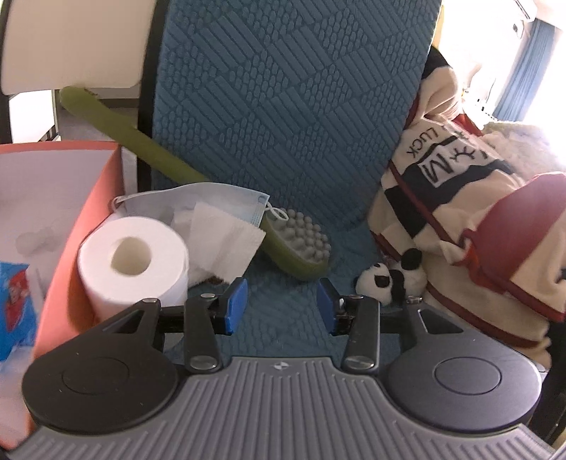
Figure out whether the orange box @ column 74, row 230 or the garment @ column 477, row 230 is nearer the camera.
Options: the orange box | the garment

the orange box

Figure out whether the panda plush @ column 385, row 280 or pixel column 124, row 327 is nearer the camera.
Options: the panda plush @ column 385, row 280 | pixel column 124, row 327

pixel column 124, row 327

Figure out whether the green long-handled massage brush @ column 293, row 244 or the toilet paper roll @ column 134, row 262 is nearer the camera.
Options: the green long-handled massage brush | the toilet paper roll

the toilet paper roll

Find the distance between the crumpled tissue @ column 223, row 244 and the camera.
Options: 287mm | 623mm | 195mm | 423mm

287mm

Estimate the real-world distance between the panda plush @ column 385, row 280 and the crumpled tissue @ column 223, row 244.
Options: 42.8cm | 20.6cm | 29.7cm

20.6cm

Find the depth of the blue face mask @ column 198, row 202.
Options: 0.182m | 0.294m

0.294m

